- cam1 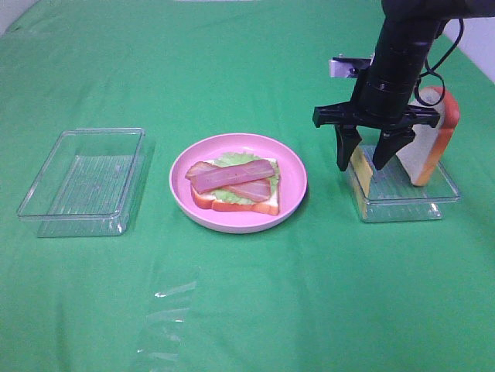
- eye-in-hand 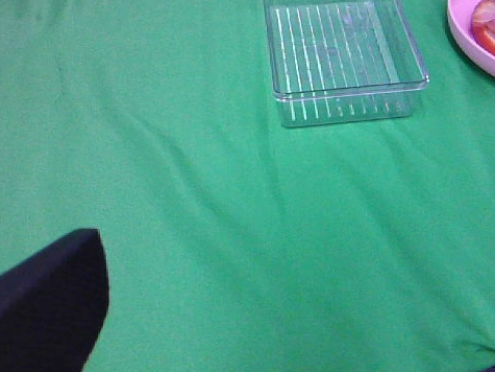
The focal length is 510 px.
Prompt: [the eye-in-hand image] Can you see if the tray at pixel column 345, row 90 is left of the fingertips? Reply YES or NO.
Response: NO

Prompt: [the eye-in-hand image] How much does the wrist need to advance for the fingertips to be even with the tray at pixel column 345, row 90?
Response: 30.8 cm

